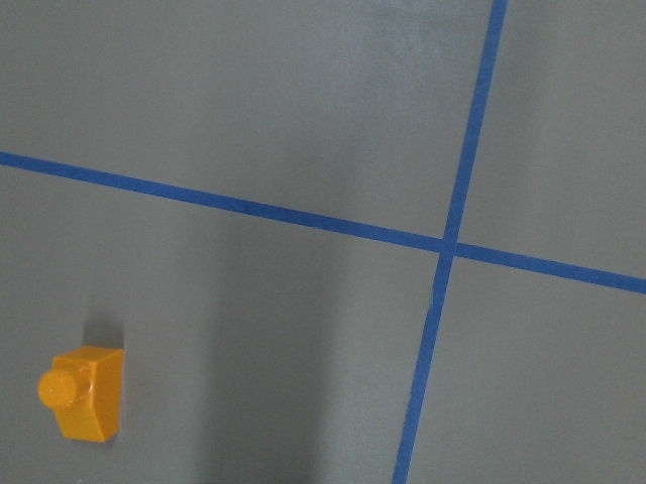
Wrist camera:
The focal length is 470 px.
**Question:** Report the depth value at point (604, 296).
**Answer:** Approximately 321 mm

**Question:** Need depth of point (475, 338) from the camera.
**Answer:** Approximately 328 mm

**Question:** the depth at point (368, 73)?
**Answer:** Approximately 334 mm

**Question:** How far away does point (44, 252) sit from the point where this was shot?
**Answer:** Approximately 354 mm

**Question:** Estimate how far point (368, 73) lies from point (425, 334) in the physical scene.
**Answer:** Approximately 191 mm

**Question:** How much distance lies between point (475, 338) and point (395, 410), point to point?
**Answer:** Approximately 77 mm

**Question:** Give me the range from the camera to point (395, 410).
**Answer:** Approximately 332 mm

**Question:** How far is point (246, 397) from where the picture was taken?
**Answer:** Approximately 341 mm

